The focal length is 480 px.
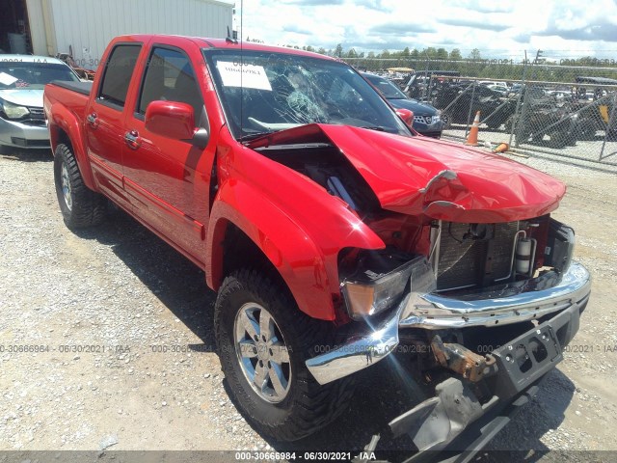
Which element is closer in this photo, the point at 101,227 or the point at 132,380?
the point at 132,380

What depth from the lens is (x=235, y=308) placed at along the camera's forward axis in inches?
102

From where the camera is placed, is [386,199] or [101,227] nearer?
[386,199]

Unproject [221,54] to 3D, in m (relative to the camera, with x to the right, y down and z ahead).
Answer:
(-0.58, -1.18, 3.21)

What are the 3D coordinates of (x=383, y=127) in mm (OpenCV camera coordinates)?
(536, -744, 3451)

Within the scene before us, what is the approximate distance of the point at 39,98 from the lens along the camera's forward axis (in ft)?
28.0

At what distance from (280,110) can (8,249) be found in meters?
3.26

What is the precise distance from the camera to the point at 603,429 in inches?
108

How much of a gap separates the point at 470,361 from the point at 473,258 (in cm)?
68

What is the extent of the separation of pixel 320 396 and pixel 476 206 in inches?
42.9

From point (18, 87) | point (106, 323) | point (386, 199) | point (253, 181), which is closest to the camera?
point (386, 199)

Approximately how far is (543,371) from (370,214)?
3.45ft

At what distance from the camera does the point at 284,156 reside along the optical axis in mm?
2762

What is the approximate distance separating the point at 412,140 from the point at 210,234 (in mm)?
1241

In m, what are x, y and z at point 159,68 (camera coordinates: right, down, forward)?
(-1.12, -1.22, 3.60)

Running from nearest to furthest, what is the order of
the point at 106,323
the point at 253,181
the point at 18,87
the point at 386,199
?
1. the point at 386,199
2. the point at 253,181
3. the point at 106,323
4. the point at 18,87

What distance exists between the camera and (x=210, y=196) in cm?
284

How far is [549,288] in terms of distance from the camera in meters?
2.40

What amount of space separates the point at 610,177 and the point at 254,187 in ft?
30.4

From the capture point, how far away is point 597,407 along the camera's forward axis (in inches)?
116

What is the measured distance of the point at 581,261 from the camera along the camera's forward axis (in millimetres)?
4996

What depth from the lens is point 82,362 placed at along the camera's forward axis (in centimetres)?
309

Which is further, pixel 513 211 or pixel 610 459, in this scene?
pixel 610 459
